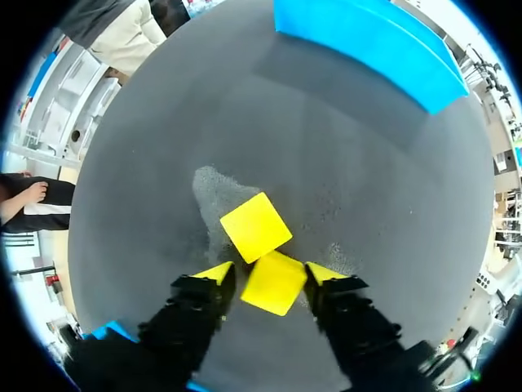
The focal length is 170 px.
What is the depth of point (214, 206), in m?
0.124
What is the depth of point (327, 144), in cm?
12.5
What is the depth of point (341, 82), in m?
0.129
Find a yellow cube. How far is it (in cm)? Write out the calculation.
Pixel: (254, 226)
Opposite edges: (240, 205), (270, 251)
Span in the image = sqrt((270 - 240)^2 + (251 - 205)^2) = 55 px
Real span ≈ 3.0 cm
Depth = focal length * real span / span in the image = 170 * 3.0 / 55 = 9.3 cm
